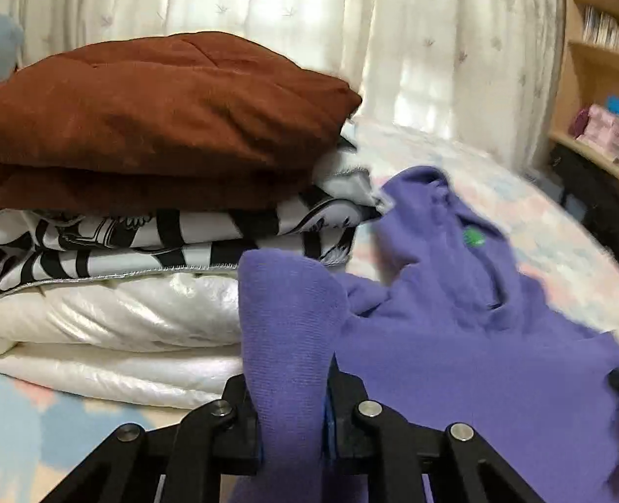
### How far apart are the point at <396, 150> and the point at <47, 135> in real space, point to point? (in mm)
Approx. 728 millimetres

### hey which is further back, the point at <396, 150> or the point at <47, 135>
The point at <396, 150>

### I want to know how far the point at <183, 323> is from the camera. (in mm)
Approx. 131 millimetres

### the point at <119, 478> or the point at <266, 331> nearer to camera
The point at <119, 478>

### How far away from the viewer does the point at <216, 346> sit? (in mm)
Approx. 147 millimetres

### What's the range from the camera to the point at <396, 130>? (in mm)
Approx. 935 millimetres

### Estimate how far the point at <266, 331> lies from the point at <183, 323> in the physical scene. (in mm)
Approx. 65 millimetres

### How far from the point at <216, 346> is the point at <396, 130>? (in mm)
Approx. 974 millimetres

